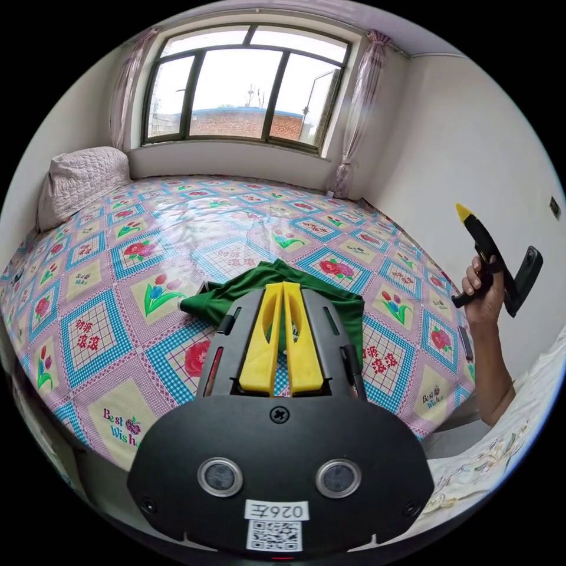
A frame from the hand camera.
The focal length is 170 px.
From the lens, the spot at pixel [159, 210] is about 73.8 centimetres away.
When the spot at pixel [311, 201] and the spot at pixel [331, 387] are compared by camera distance, the farther is the spot at pixel [311, 201].
In the depth comparison of the spot at pixel [371, 161] and the spot at pixel [311, 246], the closer one is the spot at pixel [311, 246].
